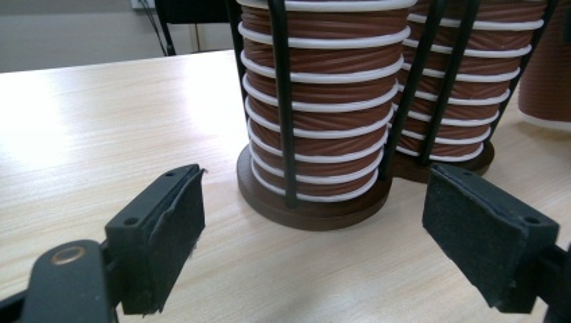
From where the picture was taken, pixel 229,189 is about 20.1 centimetres away.
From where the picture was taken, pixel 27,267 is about 14.8 centimetres away.
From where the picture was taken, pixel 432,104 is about 18.8 centimetres away.
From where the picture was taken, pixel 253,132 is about 17.5 centimetres away.
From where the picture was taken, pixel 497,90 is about 18.0 centimetres away.
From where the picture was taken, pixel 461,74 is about 17.3 centimetres away.
